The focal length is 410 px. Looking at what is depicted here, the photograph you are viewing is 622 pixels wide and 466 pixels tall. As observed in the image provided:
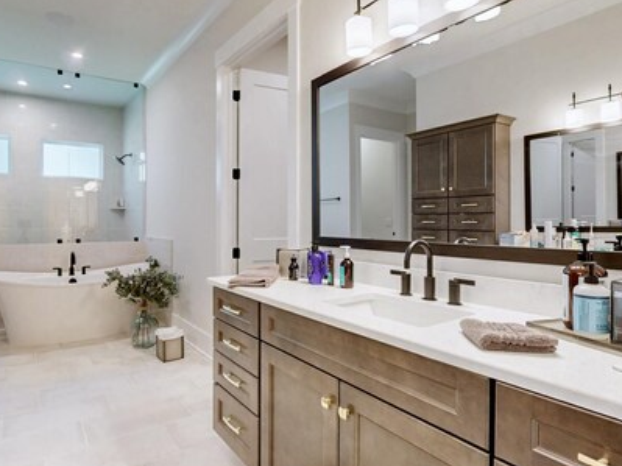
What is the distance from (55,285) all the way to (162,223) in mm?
1184

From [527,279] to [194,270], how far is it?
8.78 feet

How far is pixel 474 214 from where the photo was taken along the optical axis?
62.4 inches

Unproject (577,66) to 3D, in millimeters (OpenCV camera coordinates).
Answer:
(776, -498, 1337)

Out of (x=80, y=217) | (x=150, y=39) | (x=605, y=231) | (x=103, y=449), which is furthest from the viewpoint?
(x=80, y=217)

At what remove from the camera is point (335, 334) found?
51.5 inches

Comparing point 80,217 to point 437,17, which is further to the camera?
point 80,217

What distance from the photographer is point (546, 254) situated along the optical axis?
1.41 metres

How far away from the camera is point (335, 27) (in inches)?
80.5

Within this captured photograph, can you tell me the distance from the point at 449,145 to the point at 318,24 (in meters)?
1.02

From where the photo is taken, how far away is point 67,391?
100 inches

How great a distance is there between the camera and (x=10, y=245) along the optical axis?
379 cm

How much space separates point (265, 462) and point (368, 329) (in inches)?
33.7

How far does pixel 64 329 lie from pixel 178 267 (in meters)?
1.14

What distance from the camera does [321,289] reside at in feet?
6.02

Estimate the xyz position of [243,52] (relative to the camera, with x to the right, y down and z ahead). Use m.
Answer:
(-0.47, -1.25, 2.78)

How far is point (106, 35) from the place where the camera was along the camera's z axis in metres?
3.31

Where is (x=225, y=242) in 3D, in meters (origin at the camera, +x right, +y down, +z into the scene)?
(-0.66, 0.07, 3.06)

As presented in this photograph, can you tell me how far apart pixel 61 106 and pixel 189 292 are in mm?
2730

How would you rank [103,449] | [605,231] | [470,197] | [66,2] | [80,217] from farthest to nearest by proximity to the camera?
[80,217]
[66,2]
[103,449]
[470,197]
[605,231]

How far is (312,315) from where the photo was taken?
54.3 inches

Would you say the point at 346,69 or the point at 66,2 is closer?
the point at 346,69

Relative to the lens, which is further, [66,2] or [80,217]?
[80,217]
